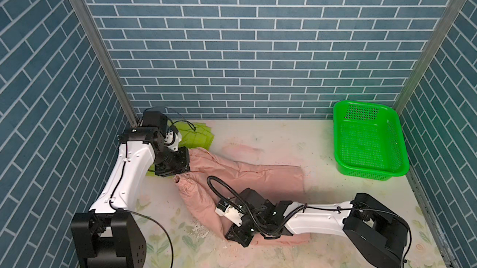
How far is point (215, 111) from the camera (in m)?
1.262
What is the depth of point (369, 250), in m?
0.493
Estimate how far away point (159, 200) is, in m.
0.978
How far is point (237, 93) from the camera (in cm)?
118.8
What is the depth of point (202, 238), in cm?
89.5
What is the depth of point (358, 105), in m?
1.200
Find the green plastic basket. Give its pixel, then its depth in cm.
(369, 138), 118.2 cm
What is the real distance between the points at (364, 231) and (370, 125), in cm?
84.1
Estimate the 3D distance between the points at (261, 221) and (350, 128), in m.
0.721
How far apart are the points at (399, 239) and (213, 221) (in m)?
0.524
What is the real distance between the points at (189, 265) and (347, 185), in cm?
62.8
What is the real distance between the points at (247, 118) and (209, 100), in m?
0.200
